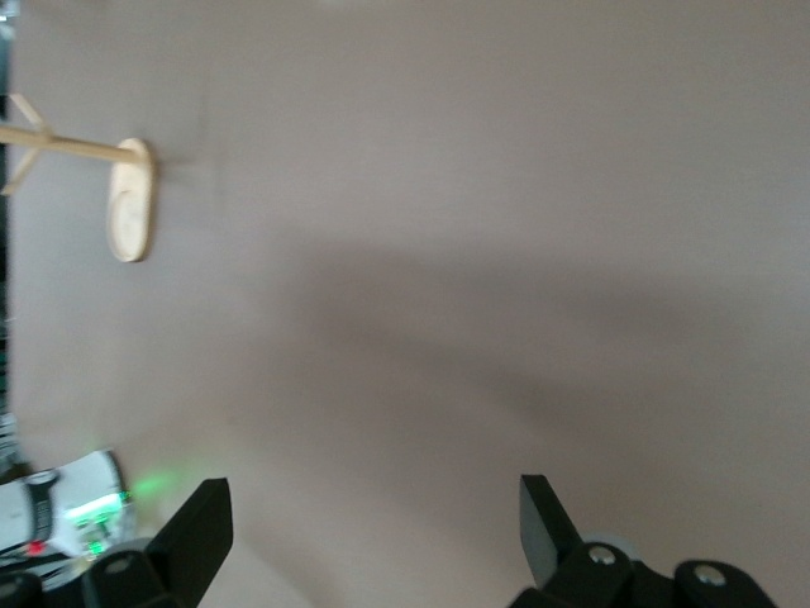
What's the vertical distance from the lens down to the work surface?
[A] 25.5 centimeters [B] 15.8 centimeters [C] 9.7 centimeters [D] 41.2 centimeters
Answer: [D] 41.2 centimeters
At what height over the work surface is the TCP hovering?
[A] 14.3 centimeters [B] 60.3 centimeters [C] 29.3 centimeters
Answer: [C] 29.3 centimeters
